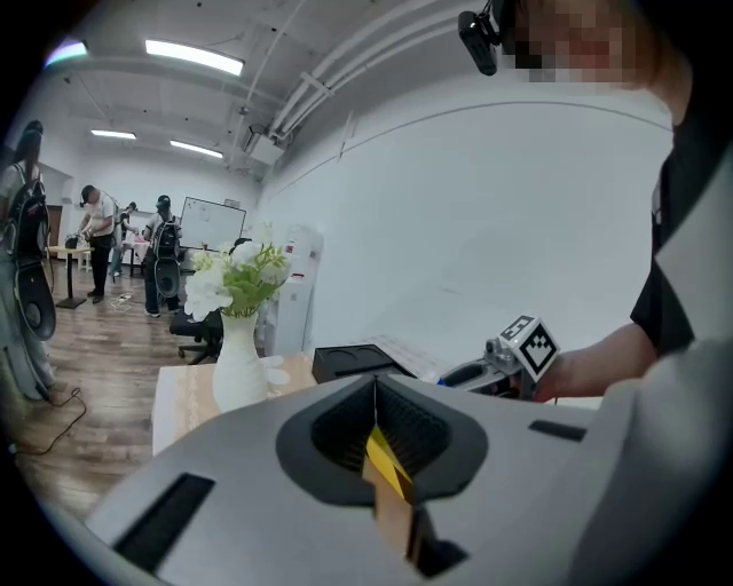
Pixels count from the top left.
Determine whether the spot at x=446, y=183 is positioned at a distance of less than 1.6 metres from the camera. Yes
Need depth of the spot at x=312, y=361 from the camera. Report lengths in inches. ~19.8 inches
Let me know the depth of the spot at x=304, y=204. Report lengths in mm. ~1869 millimetres
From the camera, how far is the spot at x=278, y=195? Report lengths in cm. ~270.9 centimetres
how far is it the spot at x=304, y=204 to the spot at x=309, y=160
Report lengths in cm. ~76.1 centimetres
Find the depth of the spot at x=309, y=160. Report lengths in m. ~1.973 metres
